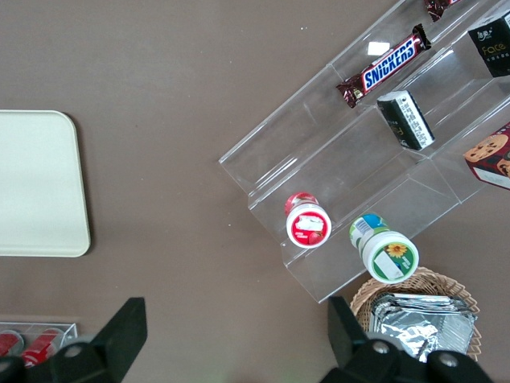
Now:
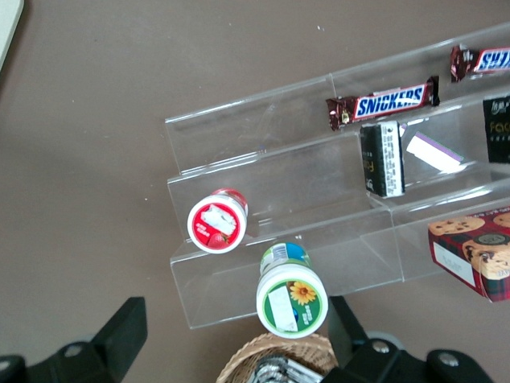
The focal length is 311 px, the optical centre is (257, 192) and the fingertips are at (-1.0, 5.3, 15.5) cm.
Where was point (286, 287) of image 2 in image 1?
[384, 251]
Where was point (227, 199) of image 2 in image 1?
[307, 206]
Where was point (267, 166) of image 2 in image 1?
[317, 164]
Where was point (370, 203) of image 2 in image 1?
[409, 154]
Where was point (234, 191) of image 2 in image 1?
[302, 193]
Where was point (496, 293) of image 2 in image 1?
out of view
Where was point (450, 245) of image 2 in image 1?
[488, 167]
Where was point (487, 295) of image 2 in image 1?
out of view
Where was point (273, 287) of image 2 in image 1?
[375, 255]
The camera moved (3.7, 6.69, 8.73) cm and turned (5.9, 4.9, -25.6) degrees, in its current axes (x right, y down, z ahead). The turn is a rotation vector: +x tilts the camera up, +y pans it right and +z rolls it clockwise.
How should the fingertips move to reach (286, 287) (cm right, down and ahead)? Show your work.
Same point in image 1: (384, 251)
Lens distortion: small
With the camera's turn undone = (384, 251) rotated by (-5.9, -4.9, 25.6) degrees = (314, 326)
Disparity in y = 326 - 287 = 39 px
Pixels from centre = 326 - 192 = 134 px
Depth = (focal length × move down - pixels from centre × move ahead) / disparity = (311 × 6.69 - 134 × 8.73) / 39 = (2080.59 - 1169.82) / 39 = 910.77 / 39 = 23.4 cm
Right of the camera = (x - centre x) × depth / focal length = (286 - 257) × 23.4 / 311 = 2.2 cm
Down from the camera = (y - centre y) × depth / focal length = (287 - 192) × 23.4 / 311 = 7.1 cm
Offset = (right, down, depth) - fingertips = (2.2, 7.1, 23.4) - (-1.0, 5.3, 15.5) = (3.2, 1.8, 7.9) cm
If I closed now, would that point be between the fingertips? no
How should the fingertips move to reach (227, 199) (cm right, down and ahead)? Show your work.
Same point in image 1: (307, 206)
Lens distortion: small
With the camera's turn undone = (307, 206) rotated by (-5.9, -4.9, 25.6) degrees = (263, 252)
Disparity in y = 252 - 199 = 53 px
Pixels from centre = 252 - 192 = 60 px
Depth = (focal length × move down - pixels from centre × move ahead) / disparity = (311 × 6.69 - 60 × 8.73) / 53 = (2080.59 - 523.8) / 53 = 1556.79 / 53 = 29.4 cm
Right of the camera = (x - centre x) × depth / focal length = (227 - 257) × 29.4 / 311 = -2.8 cm
Down from the camera = (y - centre y) × depth / focal length = (199 - 192) × 29.4 / 311 = 0.7 cm
Offset = (right, down, depth) - fingertips = (-2.8, 0.7, 29.4) - (-1.0, 5.3, 15.5) = (-1.8, -4.6, 13.9) cm
If I closed now, would that point be between the fingertips? no
